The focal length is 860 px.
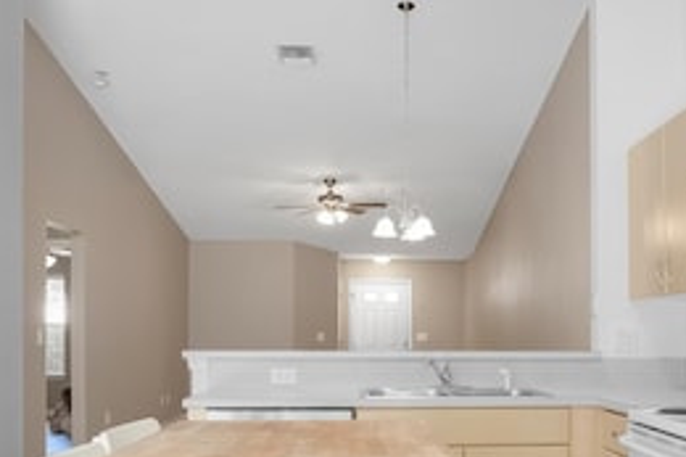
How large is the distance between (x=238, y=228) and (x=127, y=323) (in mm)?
2946

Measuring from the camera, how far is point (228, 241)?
36.9ft

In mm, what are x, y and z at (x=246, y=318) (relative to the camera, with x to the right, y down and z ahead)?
(-1201, 1169, 11095)

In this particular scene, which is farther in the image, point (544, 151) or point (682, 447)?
point (544, 151)

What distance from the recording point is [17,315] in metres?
4.65

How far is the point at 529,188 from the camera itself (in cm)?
751

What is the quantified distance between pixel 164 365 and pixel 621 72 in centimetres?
667

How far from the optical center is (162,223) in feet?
31.9

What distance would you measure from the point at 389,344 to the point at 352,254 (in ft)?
4.94

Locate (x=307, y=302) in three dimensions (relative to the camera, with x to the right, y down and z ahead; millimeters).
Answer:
(-454, 1015, 11632)

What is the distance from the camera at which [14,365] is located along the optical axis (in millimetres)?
4583

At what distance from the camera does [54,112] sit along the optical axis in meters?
6.36

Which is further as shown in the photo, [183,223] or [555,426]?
[183,223]

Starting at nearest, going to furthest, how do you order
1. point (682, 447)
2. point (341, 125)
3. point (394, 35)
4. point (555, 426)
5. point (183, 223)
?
point (682, 447), point (555, 426), point (394, 35), point (341, 125), point (183, 223)

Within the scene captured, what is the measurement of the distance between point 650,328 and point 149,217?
20.6 ft

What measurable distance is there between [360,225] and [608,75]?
7208 millimetres

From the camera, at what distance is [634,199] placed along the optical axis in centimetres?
376

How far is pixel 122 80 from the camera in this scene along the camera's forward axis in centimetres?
702

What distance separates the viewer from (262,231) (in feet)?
36.0

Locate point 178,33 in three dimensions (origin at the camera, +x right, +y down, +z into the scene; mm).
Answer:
(-1092, -1293, 6252)

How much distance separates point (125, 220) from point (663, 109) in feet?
17.8

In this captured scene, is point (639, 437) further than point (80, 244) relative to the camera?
No

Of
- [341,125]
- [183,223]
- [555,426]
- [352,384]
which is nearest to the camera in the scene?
[555,426]
